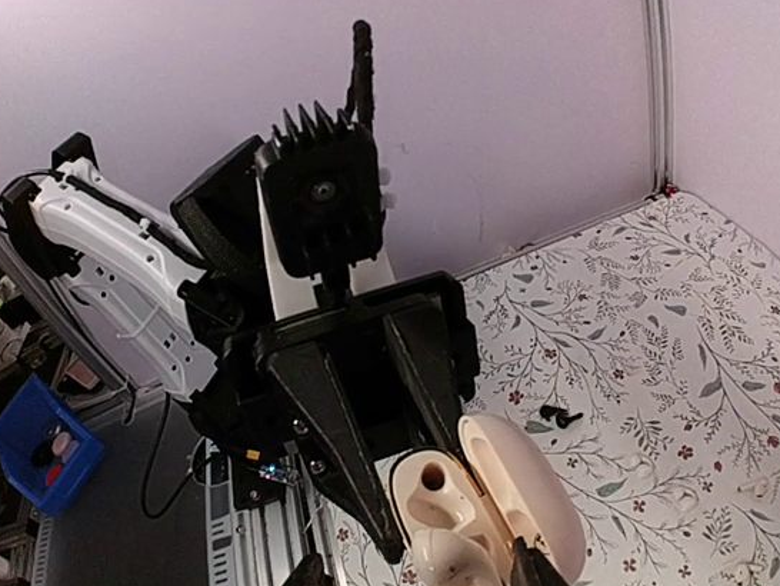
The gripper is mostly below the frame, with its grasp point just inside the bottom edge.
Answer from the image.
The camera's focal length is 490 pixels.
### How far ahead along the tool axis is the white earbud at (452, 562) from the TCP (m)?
~0.006 meters

